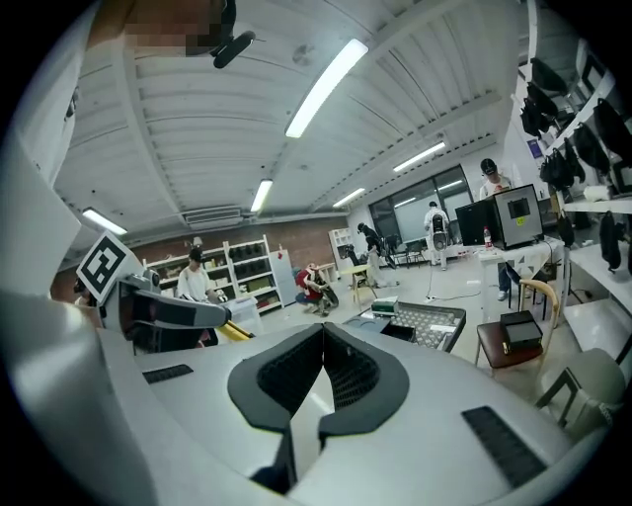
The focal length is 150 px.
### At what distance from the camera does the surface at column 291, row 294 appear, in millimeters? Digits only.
3866

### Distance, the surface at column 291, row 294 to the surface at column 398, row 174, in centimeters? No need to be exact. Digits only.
474

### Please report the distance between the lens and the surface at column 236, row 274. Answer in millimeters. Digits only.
3235

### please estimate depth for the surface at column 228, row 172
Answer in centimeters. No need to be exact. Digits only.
216

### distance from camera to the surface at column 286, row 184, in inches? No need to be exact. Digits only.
126

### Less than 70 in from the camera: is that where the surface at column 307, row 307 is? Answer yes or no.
No.

